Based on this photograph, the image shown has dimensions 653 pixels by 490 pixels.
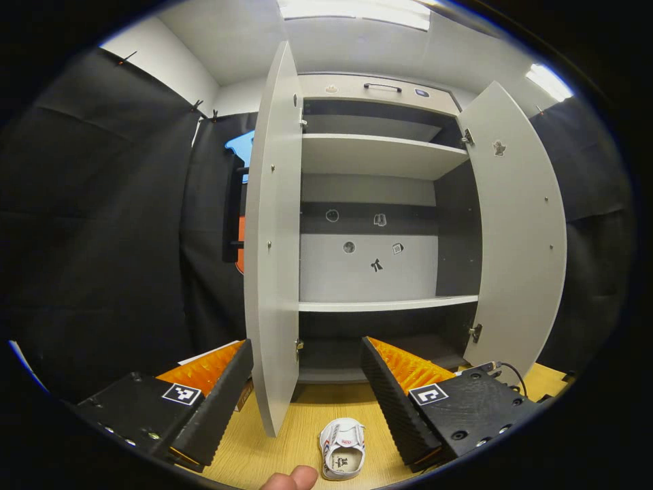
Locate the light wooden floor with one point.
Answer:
(295, 442)

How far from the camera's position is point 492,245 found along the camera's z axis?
382mm

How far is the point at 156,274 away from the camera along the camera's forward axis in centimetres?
61.6

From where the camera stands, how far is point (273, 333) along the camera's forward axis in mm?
216

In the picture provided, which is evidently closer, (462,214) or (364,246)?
(462,214)

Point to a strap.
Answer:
[343, 447]

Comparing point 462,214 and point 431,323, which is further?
point 431,323

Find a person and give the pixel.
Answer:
(291, 480)

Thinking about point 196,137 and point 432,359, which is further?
point 196,137

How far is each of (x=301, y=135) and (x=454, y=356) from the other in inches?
28.96

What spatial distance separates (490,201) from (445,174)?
0.851ft

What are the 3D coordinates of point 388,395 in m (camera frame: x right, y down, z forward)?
(0.032, 0.085, 0.080)

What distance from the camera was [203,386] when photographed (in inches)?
2.83

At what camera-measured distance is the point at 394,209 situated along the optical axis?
0.697 metres

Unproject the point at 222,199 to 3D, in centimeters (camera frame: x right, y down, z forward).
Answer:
(-44.6, -22.4, 84.0)

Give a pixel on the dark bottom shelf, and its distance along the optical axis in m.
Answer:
(349,356), 0.506 m

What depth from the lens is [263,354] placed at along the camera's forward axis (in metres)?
0.177

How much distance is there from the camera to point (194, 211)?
31.21 inches

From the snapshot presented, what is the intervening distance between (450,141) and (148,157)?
103.7 centimetres

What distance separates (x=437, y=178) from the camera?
2.169 ft

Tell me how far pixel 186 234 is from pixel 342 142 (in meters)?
0.734
